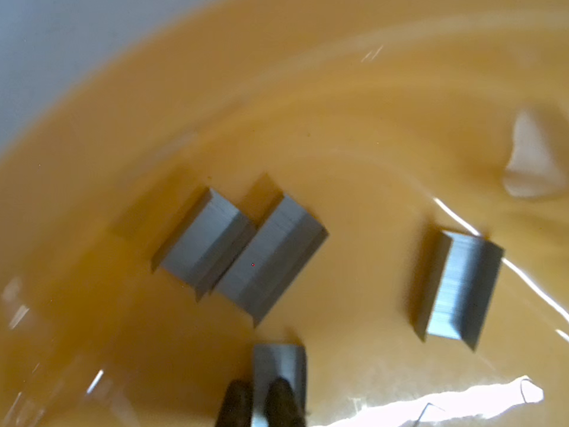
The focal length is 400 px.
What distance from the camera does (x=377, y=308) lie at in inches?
3.87

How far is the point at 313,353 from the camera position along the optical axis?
0.10 meters

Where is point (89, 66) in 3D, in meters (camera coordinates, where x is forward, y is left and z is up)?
(0.082, 0.043, 0.030)

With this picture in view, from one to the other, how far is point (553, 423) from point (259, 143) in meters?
0.10

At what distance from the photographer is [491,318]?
3.99 inches

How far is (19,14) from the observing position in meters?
0.08

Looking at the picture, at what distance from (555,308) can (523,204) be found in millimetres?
25

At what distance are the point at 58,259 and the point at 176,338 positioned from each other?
3.2 centimetres

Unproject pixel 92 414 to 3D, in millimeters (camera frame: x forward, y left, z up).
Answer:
(98, 47, -44)

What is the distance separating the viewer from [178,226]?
0.09m

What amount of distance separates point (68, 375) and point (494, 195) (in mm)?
106

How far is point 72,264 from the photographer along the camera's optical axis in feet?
0.30

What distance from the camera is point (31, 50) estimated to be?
0.264 ft

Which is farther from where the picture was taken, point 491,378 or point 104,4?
point 491,378

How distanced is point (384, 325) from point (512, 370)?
34 millimetres

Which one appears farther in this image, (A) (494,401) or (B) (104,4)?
(A) (494,401)

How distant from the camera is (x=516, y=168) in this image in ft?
0.31

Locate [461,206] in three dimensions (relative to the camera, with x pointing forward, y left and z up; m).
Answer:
(0.094, -0.039, 0.002)

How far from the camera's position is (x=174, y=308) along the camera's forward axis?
9.4cm

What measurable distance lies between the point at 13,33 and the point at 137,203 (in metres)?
0.04
